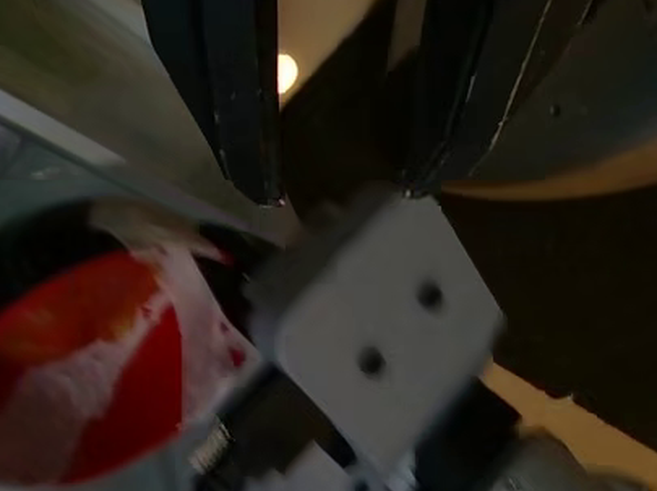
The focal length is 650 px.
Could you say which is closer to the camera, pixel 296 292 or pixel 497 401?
pixel 296 292

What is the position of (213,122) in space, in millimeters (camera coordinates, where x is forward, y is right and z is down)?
(85, -15, -16)

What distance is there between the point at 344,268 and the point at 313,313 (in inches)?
0.43

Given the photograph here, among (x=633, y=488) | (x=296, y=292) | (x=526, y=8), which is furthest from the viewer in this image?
(x=633, y=488)

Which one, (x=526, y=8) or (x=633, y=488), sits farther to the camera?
(x=633, y=488)

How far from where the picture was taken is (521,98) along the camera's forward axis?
0.084m

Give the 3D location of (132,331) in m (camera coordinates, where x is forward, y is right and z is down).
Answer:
(0.282, -0.088, 0.038)

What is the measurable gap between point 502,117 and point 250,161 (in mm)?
35

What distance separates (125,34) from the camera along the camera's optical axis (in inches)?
21.60

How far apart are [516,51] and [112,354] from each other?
0.250 metres

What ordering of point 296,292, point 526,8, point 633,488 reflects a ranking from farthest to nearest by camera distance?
point 633,488 > point 296,292 > point 526,8

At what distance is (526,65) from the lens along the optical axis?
0.256ft

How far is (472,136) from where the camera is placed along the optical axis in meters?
0.089

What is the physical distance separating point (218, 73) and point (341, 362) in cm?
7.4

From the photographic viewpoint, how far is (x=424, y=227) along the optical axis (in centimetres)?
13.5

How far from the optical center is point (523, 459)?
181 mm

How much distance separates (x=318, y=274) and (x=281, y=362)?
0.062 ft

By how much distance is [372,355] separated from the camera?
0.138 meters

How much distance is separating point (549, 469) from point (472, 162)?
120mm

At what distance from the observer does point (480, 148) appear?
3.63 inches

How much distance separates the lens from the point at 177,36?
7.4 cm

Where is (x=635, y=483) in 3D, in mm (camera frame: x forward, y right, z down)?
(191, 90, 70)
